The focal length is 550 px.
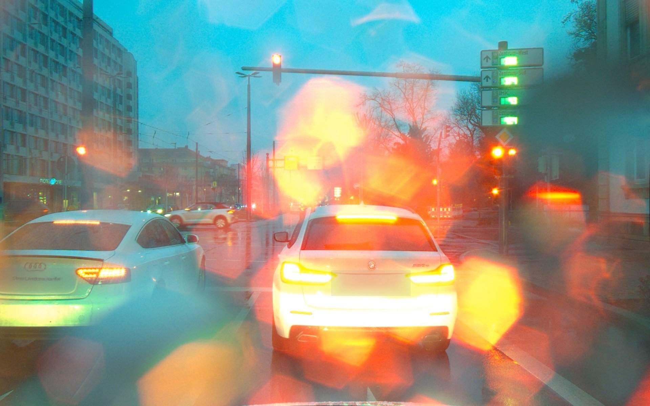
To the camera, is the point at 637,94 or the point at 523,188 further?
the point at 523,188

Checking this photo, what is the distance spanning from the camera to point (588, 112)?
51.6 ft

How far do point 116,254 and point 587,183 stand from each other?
14242 mm

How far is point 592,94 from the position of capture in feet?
51.2

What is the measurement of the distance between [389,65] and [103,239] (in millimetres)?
3083

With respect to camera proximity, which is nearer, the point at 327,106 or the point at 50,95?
the point at 327,106

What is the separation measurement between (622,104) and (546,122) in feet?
6.62

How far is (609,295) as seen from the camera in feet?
28.3

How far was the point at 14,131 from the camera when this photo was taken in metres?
68.7

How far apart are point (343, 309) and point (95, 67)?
1642 centimetres

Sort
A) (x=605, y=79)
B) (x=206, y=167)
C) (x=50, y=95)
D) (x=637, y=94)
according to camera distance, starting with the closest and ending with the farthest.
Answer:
(x=605, y=79) → (x=637, y=94) → (x=206, y=167) → (x=50, y=95)

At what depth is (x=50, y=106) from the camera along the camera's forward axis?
78.0 metres

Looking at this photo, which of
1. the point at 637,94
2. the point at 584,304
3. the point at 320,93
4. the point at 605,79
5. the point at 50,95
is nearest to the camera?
the point at 584,304

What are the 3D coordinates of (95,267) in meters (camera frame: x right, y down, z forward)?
(-2.18, 0.60, 5.07)

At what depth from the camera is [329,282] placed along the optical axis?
15.9ft

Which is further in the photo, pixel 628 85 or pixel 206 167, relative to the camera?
pixel 206 167

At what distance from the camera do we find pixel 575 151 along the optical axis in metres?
15.9

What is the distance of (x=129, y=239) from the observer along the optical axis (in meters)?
5.69

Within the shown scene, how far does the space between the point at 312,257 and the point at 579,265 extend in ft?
32.9

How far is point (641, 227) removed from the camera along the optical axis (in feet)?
54.5

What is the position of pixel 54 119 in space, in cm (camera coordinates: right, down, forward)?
(-4005, -1114, 7933)

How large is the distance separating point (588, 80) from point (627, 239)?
197 inches

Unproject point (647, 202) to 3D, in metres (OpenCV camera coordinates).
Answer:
(9.35, 0.07, 16.11)
